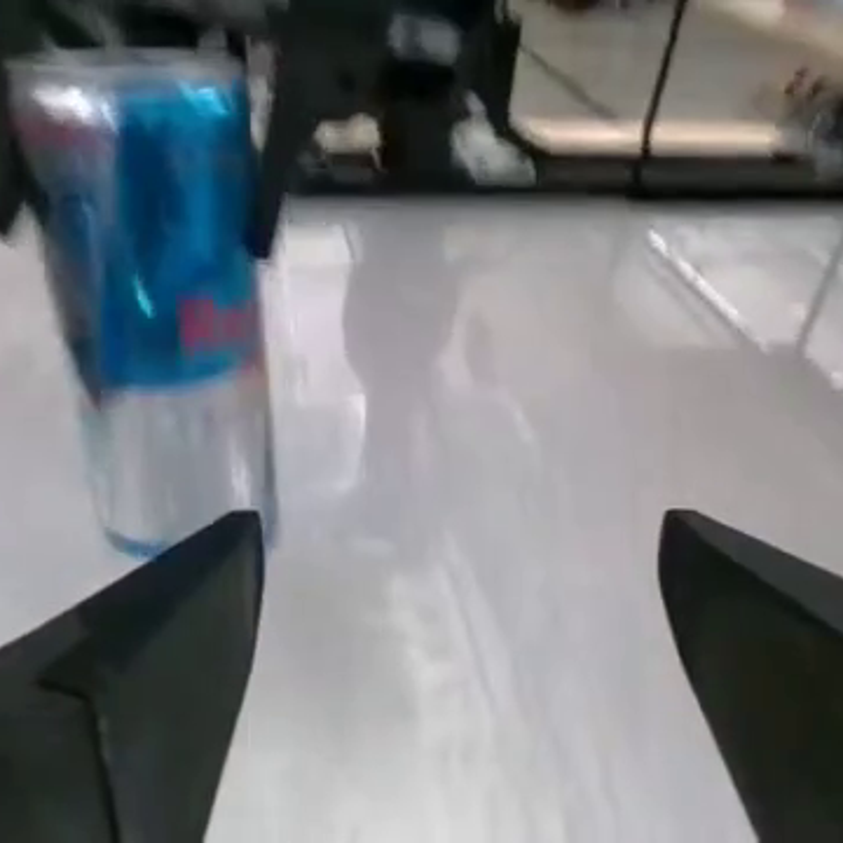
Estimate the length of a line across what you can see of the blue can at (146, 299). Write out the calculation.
Actual span ~ 4.9 cm
Opposite edges: (57, 307), (255, 291)
Apparent span = sqrt((255 - 57)**2 + (307 - 291)**2) = 199 px
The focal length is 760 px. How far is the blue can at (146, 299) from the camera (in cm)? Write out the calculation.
Distance from the camera = focal length * actual span / apparent span = 760 * 4.9 / 199 = 18.7 cm
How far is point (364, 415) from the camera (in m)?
0.347
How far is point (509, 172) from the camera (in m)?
0.554
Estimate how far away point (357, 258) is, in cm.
46.7
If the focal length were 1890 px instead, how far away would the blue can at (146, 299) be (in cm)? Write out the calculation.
Distance from the camera = focal length * actual span / apparent span = 1890 * 4.9 / 199 = 46.5 cm
